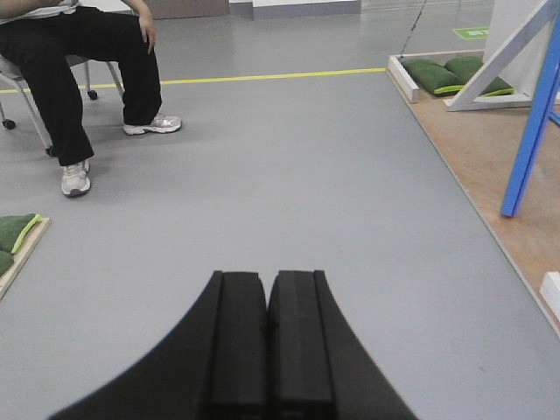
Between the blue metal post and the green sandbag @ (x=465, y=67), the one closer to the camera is the blue metal post.
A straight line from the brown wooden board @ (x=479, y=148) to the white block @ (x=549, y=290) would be 0.844m long.
